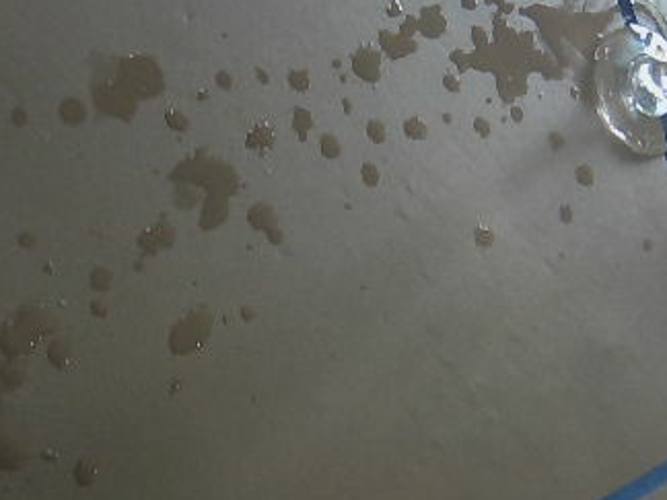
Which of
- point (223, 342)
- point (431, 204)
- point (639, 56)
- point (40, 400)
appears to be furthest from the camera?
point (639, 56)

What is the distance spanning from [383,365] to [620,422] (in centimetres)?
14.0

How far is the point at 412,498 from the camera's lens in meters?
0.402

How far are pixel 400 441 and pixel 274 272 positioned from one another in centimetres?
9.1

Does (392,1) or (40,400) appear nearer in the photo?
(40,400)

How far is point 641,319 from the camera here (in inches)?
19.33

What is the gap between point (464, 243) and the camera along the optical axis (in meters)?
0.442

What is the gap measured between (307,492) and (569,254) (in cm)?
18.5

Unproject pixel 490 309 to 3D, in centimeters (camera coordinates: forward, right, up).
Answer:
(44.2, 7.3, -2.8)

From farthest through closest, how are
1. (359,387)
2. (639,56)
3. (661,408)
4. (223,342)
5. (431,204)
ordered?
(639,56) → (661,408) → (431,204) → (359,387) → (223,342)

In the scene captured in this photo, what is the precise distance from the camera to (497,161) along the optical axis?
0.462m

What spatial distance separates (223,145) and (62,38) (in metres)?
0.073

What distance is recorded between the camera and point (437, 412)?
41.7 centimetres

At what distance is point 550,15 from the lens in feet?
1.636

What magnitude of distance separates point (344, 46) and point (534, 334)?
160mm

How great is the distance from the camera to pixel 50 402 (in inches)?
13.16

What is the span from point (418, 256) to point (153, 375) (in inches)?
5.34

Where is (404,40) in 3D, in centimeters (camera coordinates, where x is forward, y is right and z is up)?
(44.7, 3.2, 9.6)

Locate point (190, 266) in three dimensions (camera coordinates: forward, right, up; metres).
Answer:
(0.371, -0.056, -0.006)

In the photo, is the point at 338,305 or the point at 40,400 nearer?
the point at 40,400

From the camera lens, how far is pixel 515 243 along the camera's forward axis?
45.8cm

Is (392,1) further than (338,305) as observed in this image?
Yes

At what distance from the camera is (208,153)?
385mm
